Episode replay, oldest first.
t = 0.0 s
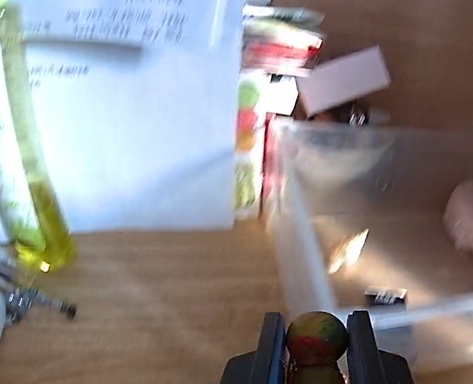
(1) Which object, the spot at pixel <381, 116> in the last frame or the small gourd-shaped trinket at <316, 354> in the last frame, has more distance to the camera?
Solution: the spot at pixel <381, 116> in the last frame
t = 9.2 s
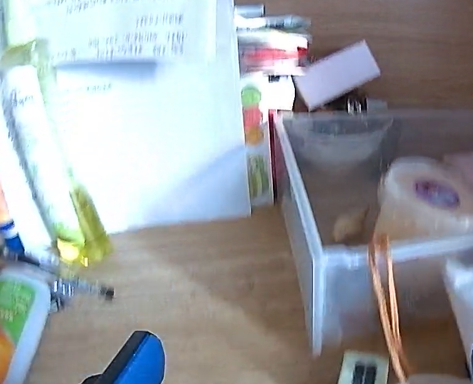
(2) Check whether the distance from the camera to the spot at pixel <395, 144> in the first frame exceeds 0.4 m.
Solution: no
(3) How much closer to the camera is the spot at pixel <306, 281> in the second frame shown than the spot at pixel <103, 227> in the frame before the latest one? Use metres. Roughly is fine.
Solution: 0.08 m
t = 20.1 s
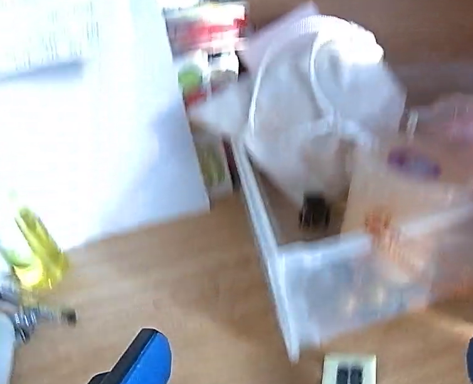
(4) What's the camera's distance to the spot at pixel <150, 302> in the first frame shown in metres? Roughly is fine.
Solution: 0.23 m
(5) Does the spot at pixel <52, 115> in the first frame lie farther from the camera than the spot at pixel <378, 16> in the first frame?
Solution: no
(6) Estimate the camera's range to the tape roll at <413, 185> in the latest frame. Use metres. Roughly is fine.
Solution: 0.15 m
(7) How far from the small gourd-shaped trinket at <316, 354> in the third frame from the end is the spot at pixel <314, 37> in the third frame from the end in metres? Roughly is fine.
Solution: 0.20 m
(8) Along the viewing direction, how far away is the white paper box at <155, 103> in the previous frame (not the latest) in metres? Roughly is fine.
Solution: 0.27 m
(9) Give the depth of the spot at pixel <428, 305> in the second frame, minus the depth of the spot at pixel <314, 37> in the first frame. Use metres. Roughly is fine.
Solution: -0.04 m
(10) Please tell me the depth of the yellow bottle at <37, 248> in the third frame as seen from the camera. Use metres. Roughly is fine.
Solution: 0.25 m
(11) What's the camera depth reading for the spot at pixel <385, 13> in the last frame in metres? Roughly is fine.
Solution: 0.34 m
